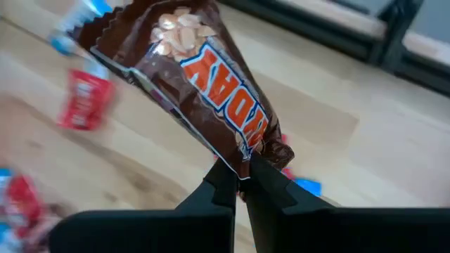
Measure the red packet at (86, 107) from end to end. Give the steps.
Actual size ≈ 7.0 cm
Opposite edges: (82, 129), (93, 75)
Size in the image = √((93 − 82)² + (129 − 75)²) = 55 px
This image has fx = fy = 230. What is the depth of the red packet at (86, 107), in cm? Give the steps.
Depth = focal length × actual size ÷ size in the image = 230 × 7.0 ÷ 55 = 29.3 cm
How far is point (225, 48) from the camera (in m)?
0.08
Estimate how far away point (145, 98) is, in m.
0.28
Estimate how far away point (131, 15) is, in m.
0.07
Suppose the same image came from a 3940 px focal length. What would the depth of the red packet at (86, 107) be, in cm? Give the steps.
Depth = focal length × actual size ÷ size in the image = 3940 × 7.0 ÷ 55 = 501.5 cm
